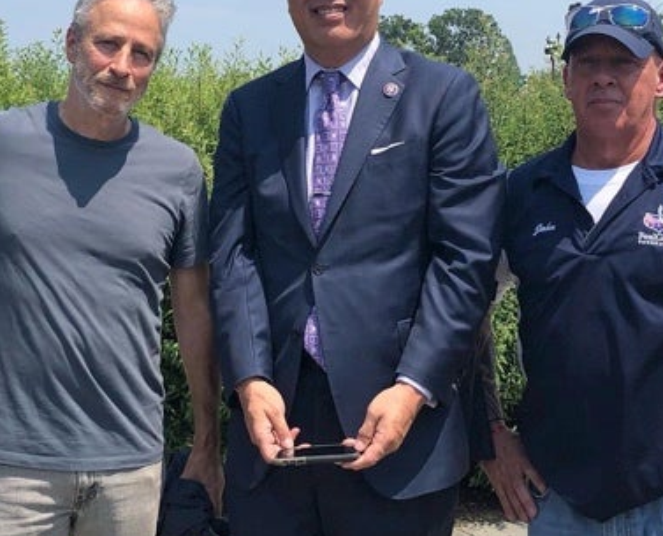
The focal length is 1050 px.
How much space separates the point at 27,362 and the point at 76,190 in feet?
1.58

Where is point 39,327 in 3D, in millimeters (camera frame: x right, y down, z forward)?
(-780, 161, 2758)

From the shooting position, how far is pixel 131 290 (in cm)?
283

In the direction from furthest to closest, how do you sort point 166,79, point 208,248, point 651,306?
point 166,79
point 208,248
point 651,306

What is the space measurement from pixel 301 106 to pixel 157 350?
0.81m

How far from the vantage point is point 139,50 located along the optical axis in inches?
111

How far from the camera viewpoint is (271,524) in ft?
8.71

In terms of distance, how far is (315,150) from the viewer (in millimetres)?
2680

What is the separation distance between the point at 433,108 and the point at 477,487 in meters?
3.58

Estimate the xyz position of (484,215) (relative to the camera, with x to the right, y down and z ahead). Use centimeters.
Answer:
(37, -13, 257)

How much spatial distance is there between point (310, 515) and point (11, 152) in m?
1.27

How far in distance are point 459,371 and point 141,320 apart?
87cm

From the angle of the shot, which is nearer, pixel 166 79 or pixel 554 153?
pixel 554 153

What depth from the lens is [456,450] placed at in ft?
8.70

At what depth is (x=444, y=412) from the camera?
8.65ft

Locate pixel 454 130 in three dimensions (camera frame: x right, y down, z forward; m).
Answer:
(0.30, -0.34, 2.59)

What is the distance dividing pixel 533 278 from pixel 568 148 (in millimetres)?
367

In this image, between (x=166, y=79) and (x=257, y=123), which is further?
(x=166, y=79)

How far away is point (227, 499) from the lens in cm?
275

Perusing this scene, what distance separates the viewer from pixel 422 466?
259 centimetres

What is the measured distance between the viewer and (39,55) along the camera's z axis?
732 centimetres

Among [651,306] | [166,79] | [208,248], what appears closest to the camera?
[651,306]
